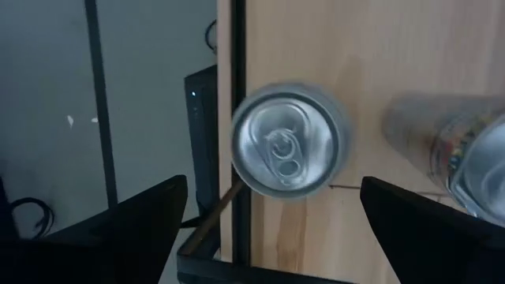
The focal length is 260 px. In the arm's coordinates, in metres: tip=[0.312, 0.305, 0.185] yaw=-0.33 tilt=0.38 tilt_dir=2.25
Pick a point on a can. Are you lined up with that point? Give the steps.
Can: at (286, 140)
Spot straight below the gripper: (286, 177)
Gap right in the picture ≈ 0.000 m
Gap up in the picture ≈ 0.019 m
Picture right, in the arm's axes = (cos(yaw), sin(yaw)) = (cos(-0.33), sin(-0.33)) = (0.946, -0.324)
Picture up, in the arm's axes = (-sin(yaw), cos(yaw)) = (0.324, 0.946)
Move = gap right × picture right + gap up × picture up = 0.000 × (0.946, -0.324) + 0.019 × (0.324, 0.946) = (0.006, 0.018) m
New position = tip + move = (0.312, 0.305) + (0.006, 0.018) = (0.318, 0.323) m
Length of the move = √(0.006² + 0.018²) = 0.019 m
Lined up (within 0.02 m)? 0.019 < 0.02, so yes
